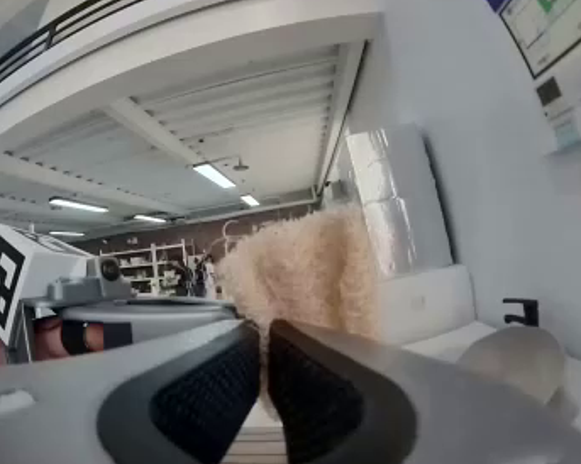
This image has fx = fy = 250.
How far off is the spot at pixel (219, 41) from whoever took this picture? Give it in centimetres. 114.7 cm.
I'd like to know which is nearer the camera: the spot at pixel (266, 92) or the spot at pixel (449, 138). The spot at pixel (449, 138).
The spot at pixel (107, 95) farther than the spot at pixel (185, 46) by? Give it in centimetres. 20.0 cm.
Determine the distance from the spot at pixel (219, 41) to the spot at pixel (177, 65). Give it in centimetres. 32.2 cm.
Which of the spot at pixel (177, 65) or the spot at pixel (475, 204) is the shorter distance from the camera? The spot at pixel (475, 204).
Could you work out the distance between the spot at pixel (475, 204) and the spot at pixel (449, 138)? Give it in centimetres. 29.3 cm.
